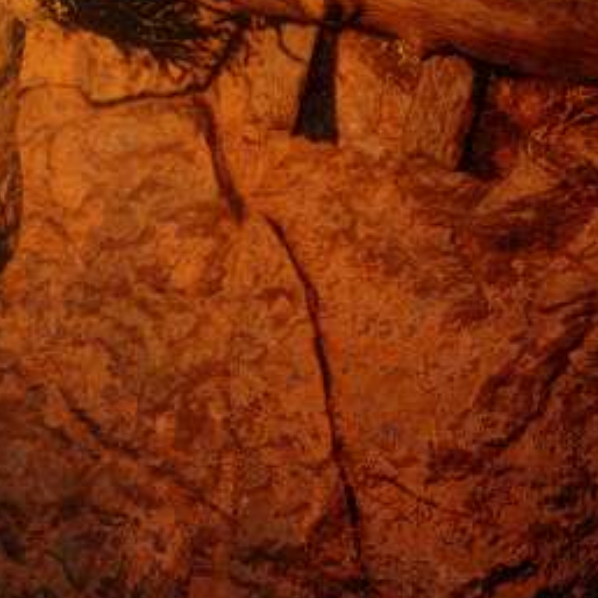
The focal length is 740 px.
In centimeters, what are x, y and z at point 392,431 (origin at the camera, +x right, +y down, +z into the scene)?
(37, 50, 307)

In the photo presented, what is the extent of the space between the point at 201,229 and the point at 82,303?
82 centimetres

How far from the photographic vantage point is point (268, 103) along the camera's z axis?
2.92 meters

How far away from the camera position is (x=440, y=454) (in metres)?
3.00

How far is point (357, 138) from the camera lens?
9.71 ft

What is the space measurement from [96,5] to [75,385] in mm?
1934

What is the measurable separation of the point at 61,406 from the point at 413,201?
227 centimetres

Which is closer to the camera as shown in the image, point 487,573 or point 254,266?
point 487,573

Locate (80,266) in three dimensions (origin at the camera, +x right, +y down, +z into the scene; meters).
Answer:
(-1.13, -0.20, 3.91)

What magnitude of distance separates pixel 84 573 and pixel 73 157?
2.17m

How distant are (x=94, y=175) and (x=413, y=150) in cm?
180

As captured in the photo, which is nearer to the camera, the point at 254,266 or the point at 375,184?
the point at 375,184

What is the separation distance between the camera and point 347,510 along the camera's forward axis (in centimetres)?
324

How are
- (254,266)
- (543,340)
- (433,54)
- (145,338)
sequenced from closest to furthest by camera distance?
1. (433,54)
2. (543,340)
3. (254,266)
4. (145,338)

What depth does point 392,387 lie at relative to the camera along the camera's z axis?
10.2 ft

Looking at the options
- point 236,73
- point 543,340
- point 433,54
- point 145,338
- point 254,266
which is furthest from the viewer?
point 145,338

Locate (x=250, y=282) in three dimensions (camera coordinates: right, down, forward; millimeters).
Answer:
(-227, -100, 3528)

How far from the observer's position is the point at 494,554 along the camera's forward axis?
9.71ft

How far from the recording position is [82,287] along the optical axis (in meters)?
3.93

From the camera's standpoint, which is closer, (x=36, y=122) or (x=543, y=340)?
(x=543, y=340)

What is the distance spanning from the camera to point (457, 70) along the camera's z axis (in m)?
2.52

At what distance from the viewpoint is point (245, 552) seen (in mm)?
3623

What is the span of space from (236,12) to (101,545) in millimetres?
2821
